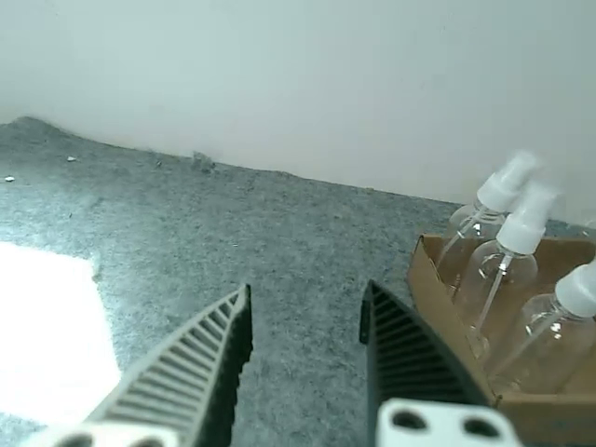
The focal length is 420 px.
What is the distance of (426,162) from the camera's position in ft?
1.625

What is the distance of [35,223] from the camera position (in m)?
0.404

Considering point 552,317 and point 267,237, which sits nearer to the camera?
point 552,317

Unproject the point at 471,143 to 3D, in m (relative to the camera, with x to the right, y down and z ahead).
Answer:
(0.195, -0.092, 0.471)

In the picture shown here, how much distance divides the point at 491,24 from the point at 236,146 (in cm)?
30.6

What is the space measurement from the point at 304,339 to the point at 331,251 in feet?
0.366

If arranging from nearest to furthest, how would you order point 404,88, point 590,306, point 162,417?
point 162,417, point 590,306, point 404,88

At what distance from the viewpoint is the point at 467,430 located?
0.074 m

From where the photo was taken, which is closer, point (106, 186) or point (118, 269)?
point (118, 269)

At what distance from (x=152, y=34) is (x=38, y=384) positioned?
36.8 centimetres

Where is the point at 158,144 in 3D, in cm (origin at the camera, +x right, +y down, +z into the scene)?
(-18.1, -10.7, 55.1)

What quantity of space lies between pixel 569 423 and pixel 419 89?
32.9 cm

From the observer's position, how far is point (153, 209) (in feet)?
1.431

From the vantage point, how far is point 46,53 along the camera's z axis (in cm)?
50.5

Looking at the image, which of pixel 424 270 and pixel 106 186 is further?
pixel 106 186

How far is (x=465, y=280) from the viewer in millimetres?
297

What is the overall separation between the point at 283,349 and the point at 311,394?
0.040 m

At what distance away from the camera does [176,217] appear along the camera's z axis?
429 mm

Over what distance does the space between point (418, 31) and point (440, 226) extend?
0.202 meters

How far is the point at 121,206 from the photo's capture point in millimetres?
438

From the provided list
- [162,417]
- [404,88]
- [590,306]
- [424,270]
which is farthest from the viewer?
[404,88]

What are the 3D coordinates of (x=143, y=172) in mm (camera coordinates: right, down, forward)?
(-179, -63, 493)

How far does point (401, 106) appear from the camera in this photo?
46.0cm
